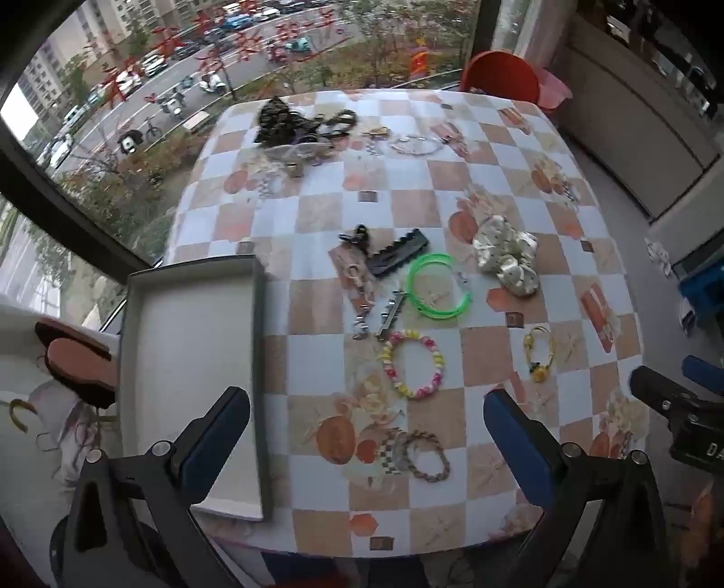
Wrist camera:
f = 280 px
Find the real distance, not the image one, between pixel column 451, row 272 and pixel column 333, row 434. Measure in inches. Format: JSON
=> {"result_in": 9.0}
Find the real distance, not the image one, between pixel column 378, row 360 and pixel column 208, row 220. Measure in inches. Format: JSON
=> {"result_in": 12.5}
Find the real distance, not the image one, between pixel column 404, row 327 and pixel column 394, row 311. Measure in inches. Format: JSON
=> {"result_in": 0.8}
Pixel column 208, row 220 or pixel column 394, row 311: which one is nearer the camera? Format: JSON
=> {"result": "pixel column 394, row 311"}
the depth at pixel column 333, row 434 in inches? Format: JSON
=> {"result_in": 10.7}
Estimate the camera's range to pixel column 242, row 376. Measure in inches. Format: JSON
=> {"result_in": 11.2}
